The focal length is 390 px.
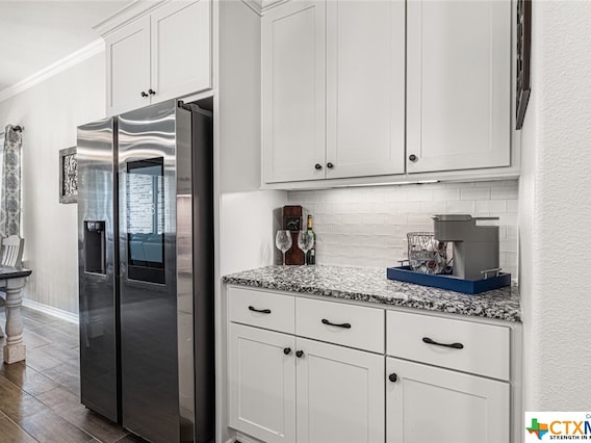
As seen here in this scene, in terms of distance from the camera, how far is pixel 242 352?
1974 millimetres

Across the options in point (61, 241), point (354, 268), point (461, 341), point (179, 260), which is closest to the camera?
point (461, 341)

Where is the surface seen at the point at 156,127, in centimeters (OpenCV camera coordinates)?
(-71, -48, 195)

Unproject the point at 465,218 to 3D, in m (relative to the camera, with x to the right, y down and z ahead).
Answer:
(0.69, -0.01, 1.60)

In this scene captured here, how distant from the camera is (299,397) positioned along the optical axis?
179cm

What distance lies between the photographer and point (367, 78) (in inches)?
75.4

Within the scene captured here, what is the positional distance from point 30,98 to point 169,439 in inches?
183

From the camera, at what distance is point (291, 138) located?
216 centimetres

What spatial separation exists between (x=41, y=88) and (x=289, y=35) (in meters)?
3.90

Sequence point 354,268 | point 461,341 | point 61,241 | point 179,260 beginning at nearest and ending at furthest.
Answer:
point 461,341, point 179,260, point 354,268, point 61,241

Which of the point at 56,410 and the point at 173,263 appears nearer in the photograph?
the point at 173,263

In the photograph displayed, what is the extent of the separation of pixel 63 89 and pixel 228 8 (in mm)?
3124

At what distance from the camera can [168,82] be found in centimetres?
218

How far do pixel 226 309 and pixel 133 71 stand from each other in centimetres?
158

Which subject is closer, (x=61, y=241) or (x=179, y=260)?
(x=179, y=260)

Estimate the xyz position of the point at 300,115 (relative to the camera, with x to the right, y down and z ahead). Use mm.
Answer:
(24, -581, 2127)

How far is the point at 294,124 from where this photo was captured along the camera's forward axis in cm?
215

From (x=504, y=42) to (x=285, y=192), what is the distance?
4.66 ft

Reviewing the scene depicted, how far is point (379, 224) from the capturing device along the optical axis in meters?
2.24

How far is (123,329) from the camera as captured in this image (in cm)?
213

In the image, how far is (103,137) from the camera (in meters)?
2.21

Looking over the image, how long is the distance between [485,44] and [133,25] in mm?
1984

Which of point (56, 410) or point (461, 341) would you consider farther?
point (56, 410)
